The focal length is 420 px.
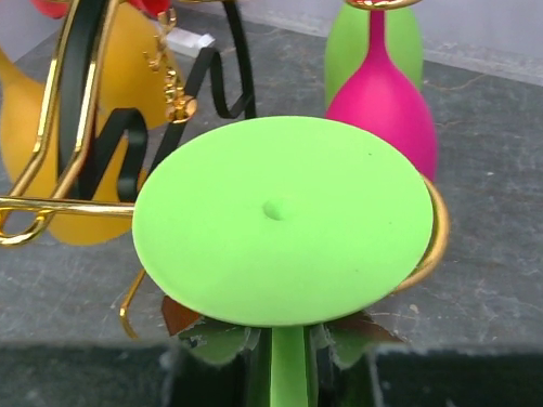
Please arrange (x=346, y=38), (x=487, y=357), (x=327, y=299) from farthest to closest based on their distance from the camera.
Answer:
(x=346, y=38)
(x=327, y=299)
(x=487, y=357)

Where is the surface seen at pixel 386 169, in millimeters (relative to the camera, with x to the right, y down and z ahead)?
(31, -9, 114)

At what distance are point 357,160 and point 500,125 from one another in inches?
17.01

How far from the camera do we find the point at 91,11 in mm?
158

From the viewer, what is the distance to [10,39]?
738mm

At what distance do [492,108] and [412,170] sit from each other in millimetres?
446

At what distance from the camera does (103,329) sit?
395mm

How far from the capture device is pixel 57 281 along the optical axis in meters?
0.436

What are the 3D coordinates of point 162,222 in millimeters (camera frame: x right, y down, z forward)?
(-26, 5, 103)

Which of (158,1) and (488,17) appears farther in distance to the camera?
(158,1)

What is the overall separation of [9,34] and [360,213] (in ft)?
2.731

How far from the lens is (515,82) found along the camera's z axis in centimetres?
50.8

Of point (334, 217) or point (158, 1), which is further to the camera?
point (158, 1)

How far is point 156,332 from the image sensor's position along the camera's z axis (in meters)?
0.385

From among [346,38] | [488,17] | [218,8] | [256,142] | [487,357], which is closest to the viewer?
[487,357]

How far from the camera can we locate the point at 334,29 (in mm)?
327

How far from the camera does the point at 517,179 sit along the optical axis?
0.422 metres

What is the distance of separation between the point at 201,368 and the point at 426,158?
0.785ft

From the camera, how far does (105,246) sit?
0.455m

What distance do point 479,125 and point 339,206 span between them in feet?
1.442

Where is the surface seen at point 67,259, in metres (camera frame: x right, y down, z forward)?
(-0.213, 0.059, 0.451)

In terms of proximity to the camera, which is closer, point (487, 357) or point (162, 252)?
point (487, 357)

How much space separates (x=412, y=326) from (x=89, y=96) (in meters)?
0.306
